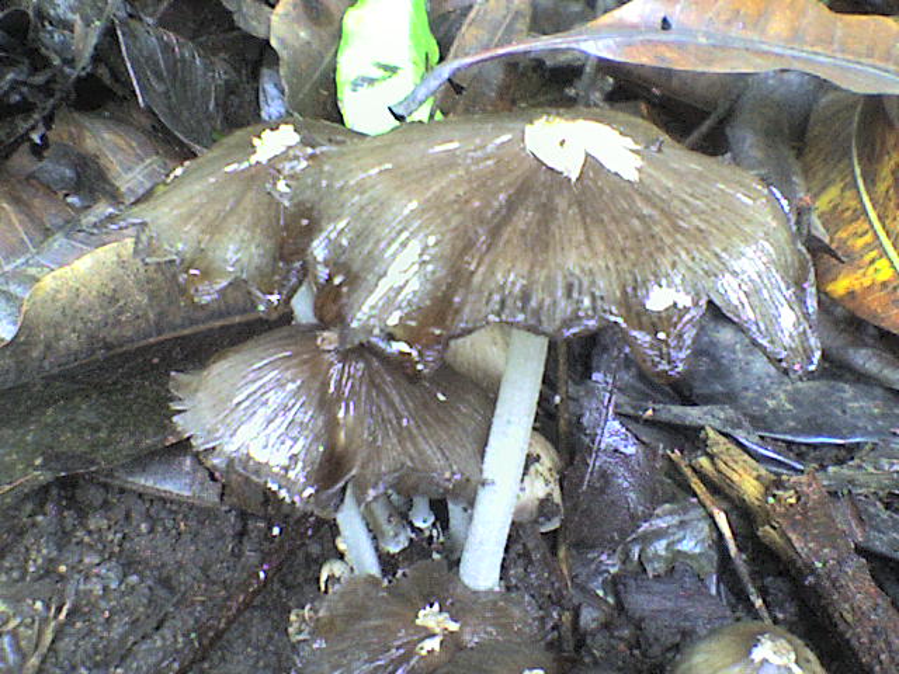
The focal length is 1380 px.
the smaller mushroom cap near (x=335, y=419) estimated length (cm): 5.3
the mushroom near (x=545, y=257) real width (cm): 7.3
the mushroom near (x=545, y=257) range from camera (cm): 19.8
